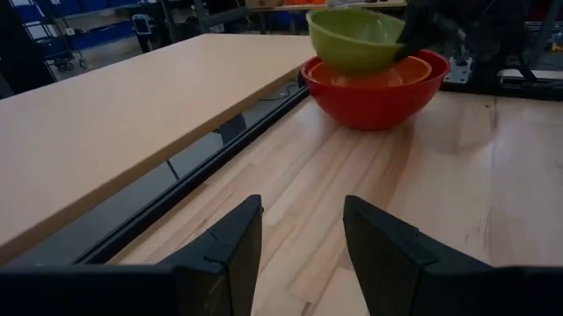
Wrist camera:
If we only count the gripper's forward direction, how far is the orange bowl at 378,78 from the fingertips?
approx. 0.386 metres
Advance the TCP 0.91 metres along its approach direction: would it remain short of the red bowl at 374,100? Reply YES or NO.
NO
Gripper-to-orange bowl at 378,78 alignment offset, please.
0.143 metres right / 0.024 metres up
